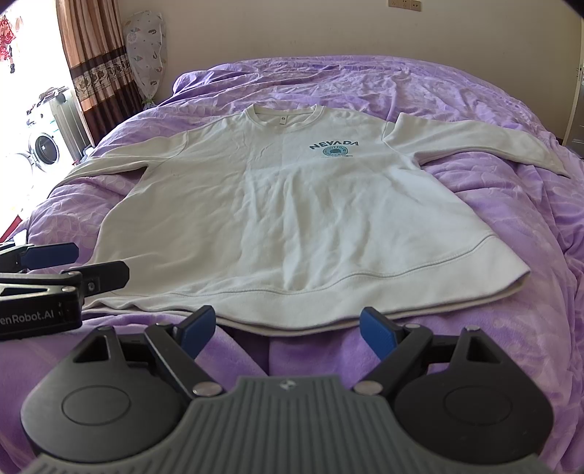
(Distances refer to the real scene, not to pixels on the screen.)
The straight-line distance between the point at (134, 243) and the point at (400, 319) is 0.328 metres.
Of the point at (134, 243) and the point at (415, 284), the one sitting further away is the point at (134, 243).
In camera coordinates, the point at (186, 212) has a depth of 0.382 metres.
A straight line from the point at (186, 212) to the point at (155, 205) would be 0.060 metres long.
The point at (488, 212) sits 0.247 metres from the camera.
